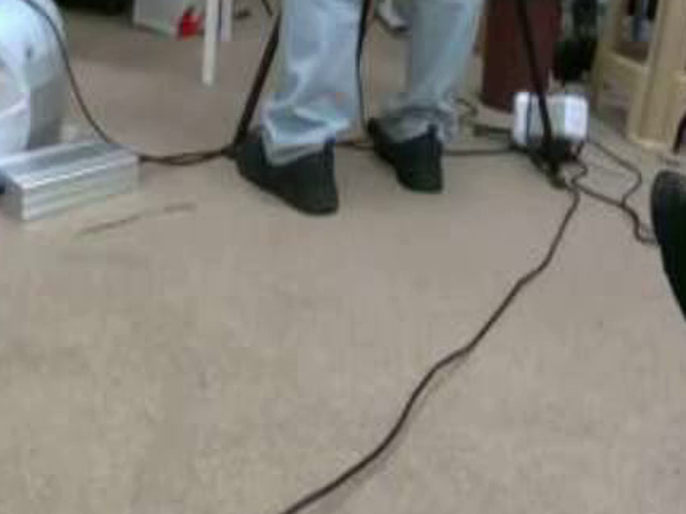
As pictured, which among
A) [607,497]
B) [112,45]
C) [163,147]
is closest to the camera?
[607,497]

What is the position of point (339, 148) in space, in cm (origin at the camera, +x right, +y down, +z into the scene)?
(-1.1, -16.7, 159.8)

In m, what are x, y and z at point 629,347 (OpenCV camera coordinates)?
(0.376, 0.089, 1.076)

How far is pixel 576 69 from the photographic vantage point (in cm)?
237.7

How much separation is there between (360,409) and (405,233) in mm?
454

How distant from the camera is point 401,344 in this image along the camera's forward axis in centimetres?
99.7

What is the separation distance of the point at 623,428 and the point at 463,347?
0.194m

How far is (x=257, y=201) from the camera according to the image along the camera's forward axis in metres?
1.313

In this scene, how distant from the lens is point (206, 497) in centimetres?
71.5

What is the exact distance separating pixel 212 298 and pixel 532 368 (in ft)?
1.347

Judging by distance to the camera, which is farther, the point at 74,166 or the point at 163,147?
the point at 163,147

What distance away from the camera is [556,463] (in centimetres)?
83.9

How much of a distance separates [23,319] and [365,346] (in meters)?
0.423

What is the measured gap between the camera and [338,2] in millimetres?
1237

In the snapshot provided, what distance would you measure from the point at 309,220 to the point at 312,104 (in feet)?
0.470

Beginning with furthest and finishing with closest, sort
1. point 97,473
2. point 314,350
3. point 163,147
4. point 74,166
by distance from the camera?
1. point 163,147
2. point 74,166
3. point 314,350
4. point 97,473

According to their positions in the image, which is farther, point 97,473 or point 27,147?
point 27,147

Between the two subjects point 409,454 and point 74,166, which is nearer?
point 409,454

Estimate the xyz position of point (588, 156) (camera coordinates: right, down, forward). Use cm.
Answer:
(53.5, -16.8, 176.8)

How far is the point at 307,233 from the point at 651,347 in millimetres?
503

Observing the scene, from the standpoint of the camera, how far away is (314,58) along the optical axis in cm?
124.8

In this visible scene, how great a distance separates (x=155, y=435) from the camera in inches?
30.57

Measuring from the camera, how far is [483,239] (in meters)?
1.305
